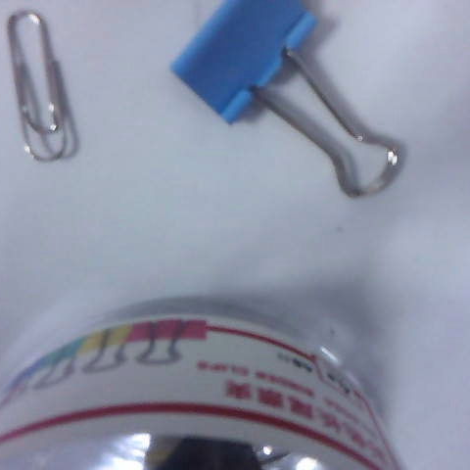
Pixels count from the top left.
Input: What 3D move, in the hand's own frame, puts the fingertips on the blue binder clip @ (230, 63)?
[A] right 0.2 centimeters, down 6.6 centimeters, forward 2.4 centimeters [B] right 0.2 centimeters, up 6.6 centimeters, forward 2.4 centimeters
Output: B
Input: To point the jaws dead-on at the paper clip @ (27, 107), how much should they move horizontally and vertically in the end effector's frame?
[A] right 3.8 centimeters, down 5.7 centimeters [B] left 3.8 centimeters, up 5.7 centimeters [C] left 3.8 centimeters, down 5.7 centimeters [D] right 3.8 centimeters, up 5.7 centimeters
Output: B
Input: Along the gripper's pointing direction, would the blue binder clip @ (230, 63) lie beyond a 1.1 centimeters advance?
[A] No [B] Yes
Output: B
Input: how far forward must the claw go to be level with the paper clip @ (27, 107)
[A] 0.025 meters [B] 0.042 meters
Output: A
